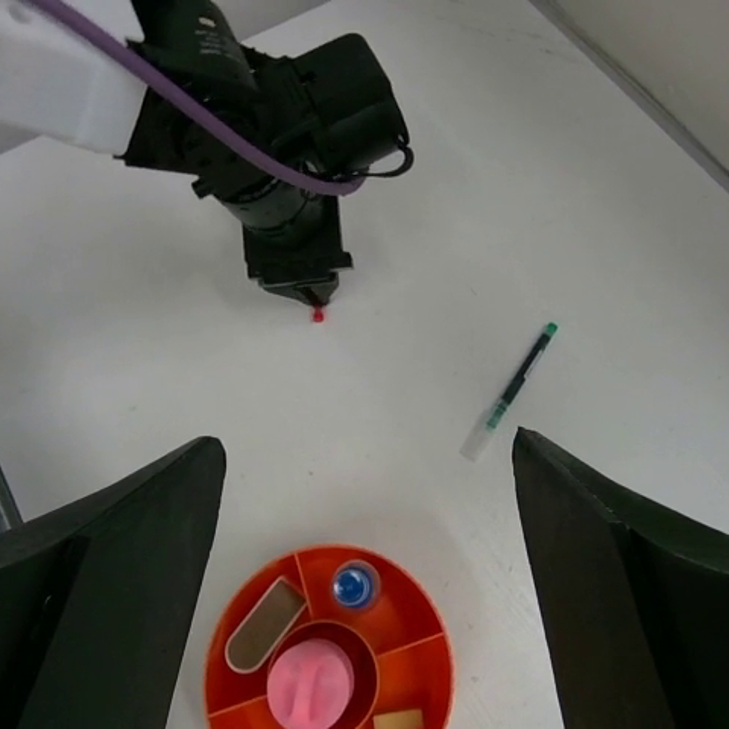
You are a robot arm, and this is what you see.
Relative to my fingers, the orange tray at (397, 644) is on my right.
